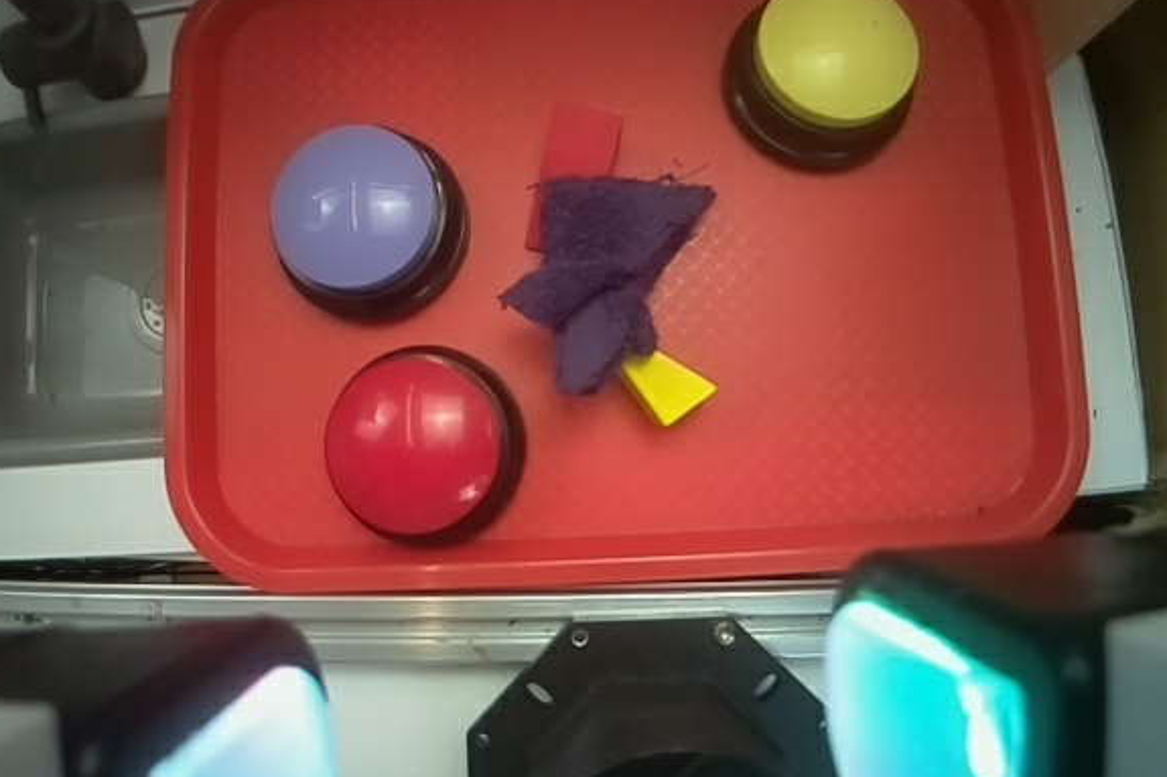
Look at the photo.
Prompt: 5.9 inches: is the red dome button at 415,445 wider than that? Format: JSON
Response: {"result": false}

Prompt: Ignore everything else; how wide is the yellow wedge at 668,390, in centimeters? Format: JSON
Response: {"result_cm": 2.3}

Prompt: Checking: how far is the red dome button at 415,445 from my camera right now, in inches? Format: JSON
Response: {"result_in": 10.4}

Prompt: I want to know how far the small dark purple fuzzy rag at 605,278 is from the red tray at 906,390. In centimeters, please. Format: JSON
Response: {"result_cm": 15.1}

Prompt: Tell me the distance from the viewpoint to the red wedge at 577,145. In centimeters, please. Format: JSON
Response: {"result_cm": 28.7}

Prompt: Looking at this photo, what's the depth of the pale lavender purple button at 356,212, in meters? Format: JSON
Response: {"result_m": 0.272}

